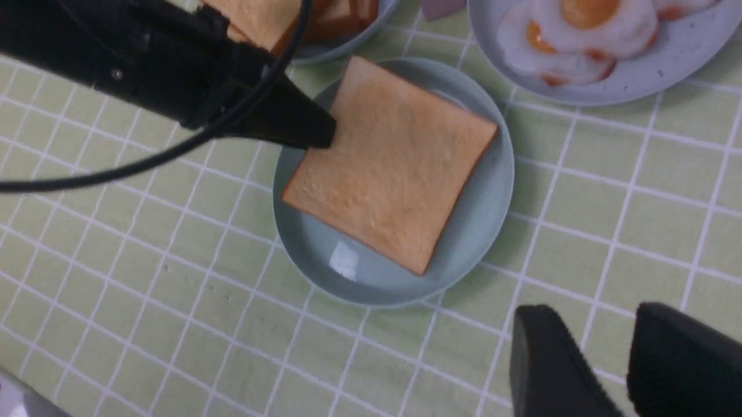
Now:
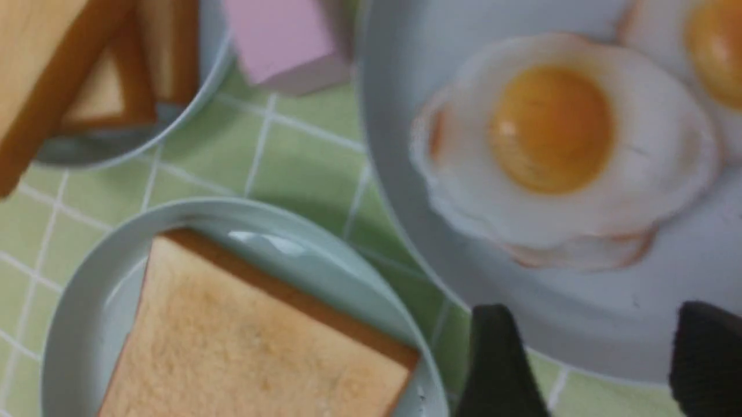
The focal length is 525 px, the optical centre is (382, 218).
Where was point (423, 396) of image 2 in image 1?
[496, 158]
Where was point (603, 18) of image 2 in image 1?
out of view
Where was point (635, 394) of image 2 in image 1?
[612, 144]
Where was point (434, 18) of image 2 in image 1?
out of view
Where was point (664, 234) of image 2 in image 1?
[619, 60]
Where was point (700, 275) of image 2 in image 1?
[639, 77]
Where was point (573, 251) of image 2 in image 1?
[575, 71]
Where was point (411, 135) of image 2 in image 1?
[490, 32]
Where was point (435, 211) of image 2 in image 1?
[503, 62]
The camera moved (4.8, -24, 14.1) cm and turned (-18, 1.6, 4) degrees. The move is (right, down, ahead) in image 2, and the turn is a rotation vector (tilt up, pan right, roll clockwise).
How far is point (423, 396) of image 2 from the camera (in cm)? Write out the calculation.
Match in image 1: (496, 158)
Lens distortion: small
Corrected for the turn = (496, 158) rotated by (18, -1.6, -4) degrees = (480, -29)
Parallax in y = -29 − 396 = -425 px
Pixels from centre = -29 − 218 = -247 px
Depth = (focal length × move down − pixels from centre × move ahead) ÷ parallax = (525 × (-24) − (-247) × 14.1) ÷ (-425) = (-12600 − (-3482.7)) ÷ (-425) = -9117.3 ÷ (-425) = 21.5 cm
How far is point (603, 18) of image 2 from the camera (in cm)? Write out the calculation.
Match in image 1: out of view, so can't triangulate
Depth by eye ≈ 18.6 cm
